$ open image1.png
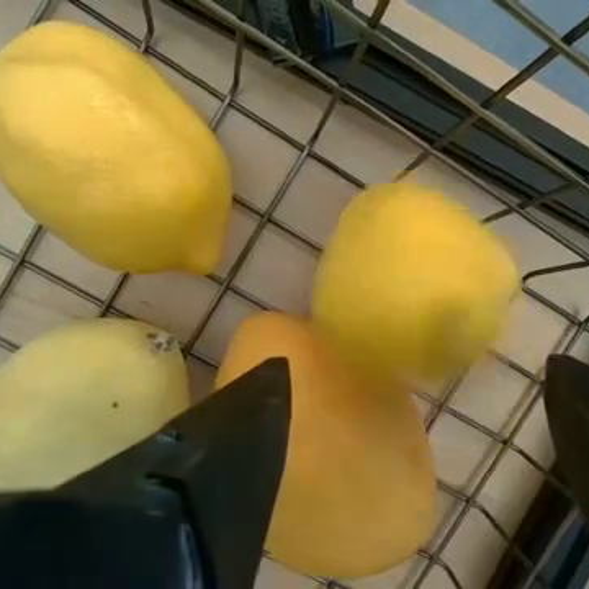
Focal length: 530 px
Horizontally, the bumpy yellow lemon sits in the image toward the left.
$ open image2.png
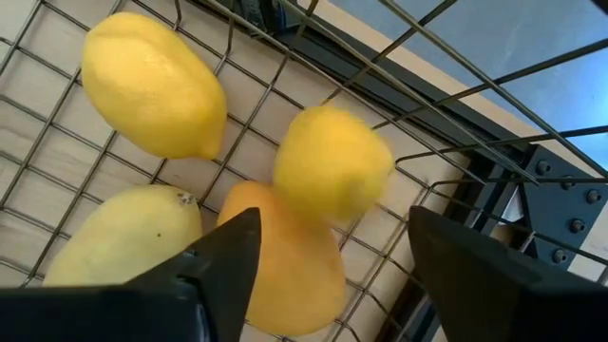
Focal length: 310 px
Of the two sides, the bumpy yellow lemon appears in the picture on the left.
